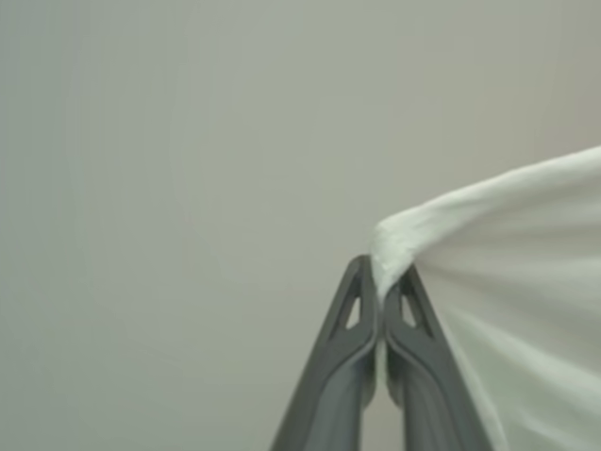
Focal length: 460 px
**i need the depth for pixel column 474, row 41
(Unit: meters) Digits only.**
0.292

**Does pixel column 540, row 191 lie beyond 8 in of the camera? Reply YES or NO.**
NO.

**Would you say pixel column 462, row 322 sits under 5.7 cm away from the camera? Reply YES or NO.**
NO.

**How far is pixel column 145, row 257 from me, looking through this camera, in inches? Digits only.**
13.8

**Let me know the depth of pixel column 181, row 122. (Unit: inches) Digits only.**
12.9

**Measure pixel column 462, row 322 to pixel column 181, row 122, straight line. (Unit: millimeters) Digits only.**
265

